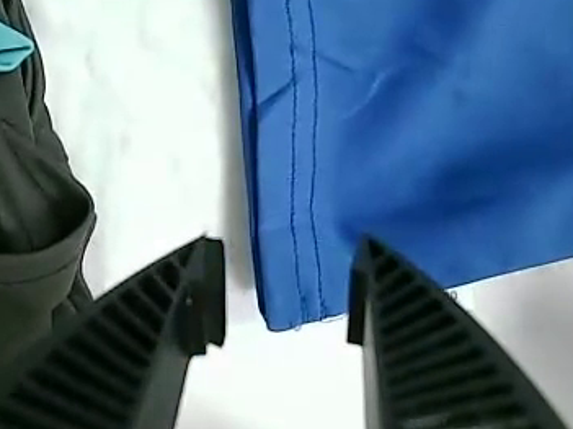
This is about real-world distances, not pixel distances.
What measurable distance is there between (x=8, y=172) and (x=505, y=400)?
164 millimetres

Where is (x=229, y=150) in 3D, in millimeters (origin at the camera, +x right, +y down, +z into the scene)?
(-19, -21, 246)

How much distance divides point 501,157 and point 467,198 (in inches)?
0.68

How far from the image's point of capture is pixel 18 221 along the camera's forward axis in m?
0.213

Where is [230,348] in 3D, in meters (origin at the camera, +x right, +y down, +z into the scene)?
(-0.020, 0.048, 0.271)

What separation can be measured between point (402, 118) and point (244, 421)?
12.8 centimetres

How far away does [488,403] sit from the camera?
0.301 ft

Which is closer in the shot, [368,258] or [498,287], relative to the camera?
[368,258]

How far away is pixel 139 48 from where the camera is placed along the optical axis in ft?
0.766

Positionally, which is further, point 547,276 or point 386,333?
point 547,276

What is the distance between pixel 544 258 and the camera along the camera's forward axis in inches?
9.55

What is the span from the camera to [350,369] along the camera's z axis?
27.4cm

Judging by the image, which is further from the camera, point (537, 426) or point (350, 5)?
point (350, 5)

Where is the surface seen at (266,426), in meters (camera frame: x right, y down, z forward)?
(-0.007, 0.079, 0.282)

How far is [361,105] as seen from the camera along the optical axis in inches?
9.32

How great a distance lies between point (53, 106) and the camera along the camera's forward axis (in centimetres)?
24.0

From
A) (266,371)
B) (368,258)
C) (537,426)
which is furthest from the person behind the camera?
(266,371)

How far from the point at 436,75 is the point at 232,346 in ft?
0.393

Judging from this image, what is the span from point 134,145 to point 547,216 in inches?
5.34

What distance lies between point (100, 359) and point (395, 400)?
0.130ft

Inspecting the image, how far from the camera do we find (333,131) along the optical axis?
23.8 cm

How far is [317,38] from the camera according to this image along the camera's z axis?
227mm

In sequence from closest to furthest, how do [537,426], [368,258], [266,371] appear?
[537,426] < [368,258] < [266,371]
